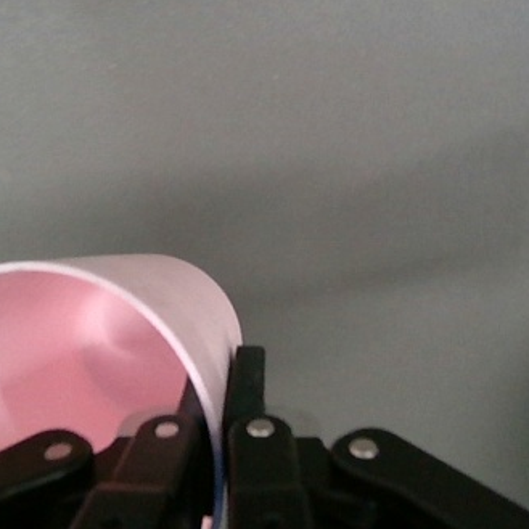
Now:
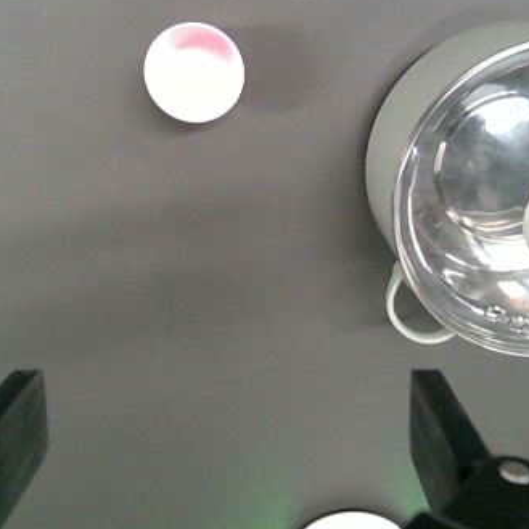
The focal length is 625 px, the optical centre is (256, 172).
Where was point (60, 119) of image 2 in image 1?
hidden
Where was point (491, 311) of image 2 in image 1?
out of view
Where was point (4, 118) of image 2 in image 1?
out of view
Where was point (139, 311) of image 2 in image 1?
out of view
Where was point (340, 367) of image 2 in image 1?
out of view
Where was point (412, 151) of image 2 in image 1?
out of view
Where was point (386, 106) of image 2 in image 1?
out of view
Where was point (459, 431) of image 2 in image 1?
on the gripper
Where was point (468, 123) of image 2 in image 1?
out of view
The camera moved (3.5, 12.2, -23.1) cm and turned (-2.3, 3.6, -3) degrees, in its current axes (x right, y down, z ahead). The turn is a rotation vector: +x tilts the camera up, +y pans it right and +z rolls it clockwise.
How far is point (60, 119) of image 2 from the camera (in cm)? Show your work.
Match in image 1: hidden, so can't triangulate
Depth ≈ 57.1 cm
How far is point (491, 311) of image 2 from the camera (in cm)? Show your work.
Match in image 1: out of view, so can't triangulate
Depth ≈ 46.4 cm
